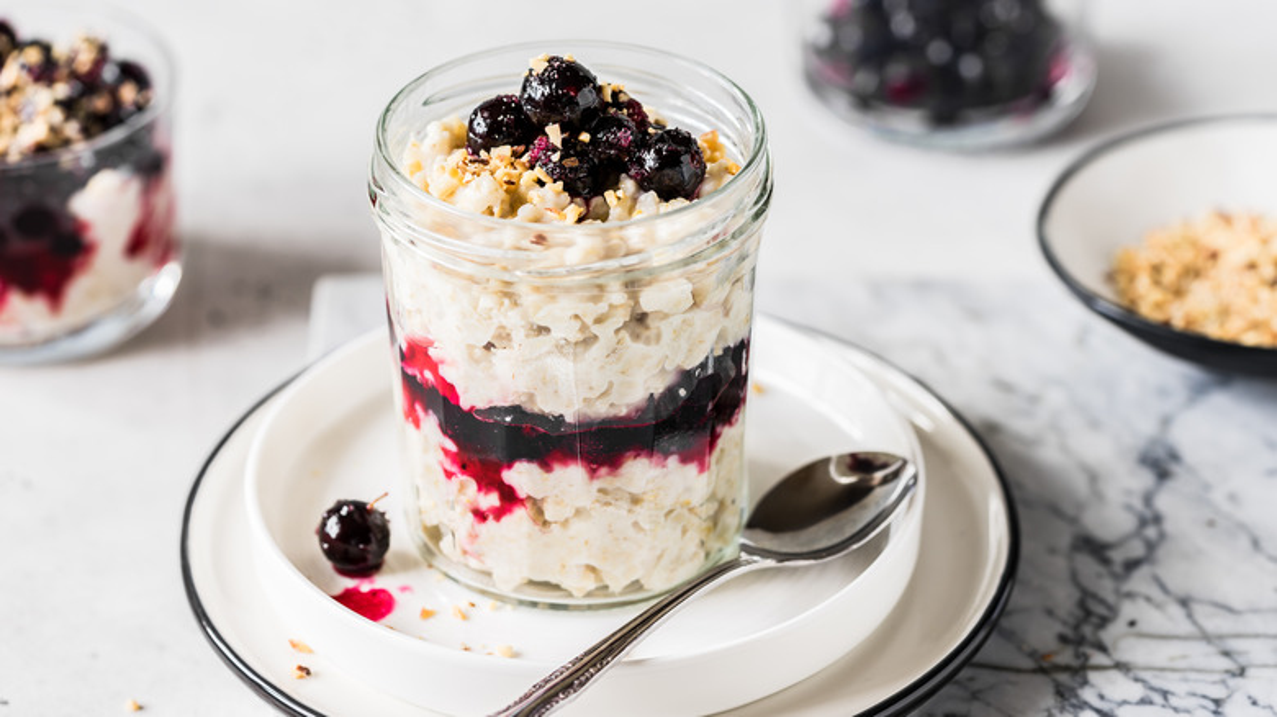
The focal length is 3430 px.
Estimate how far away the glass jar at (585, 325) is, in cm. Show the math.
Edge pixels: (571, 42), (571, 608)
Physical size ~ 11.9 cm
Size in pixels = 608 - 42 = 566 px
Distance from the camera = focal length * physical size / size in pixels = 3430 * 11.9 / 566 = 72.1 cm
